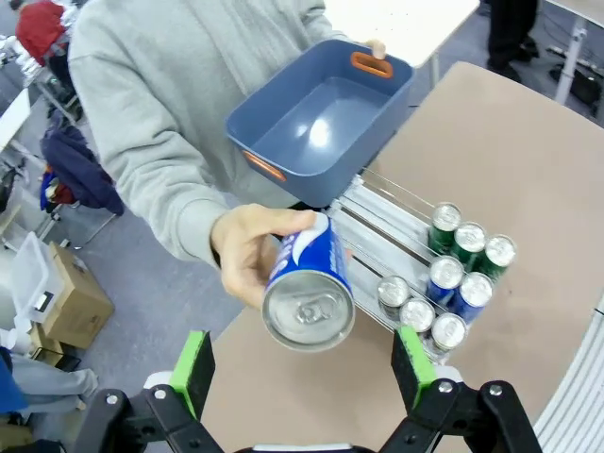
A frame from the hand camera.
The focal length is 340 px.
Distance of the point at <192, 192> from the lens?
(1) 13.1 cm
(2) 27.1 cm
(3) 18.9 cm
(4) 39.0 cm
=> (4) 39.0 cm
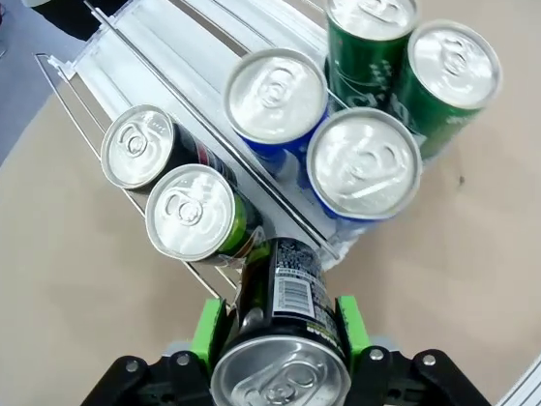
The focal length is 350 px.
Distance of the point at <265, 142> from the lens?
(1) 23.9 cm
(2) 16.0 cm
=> (2) 16.0 cm
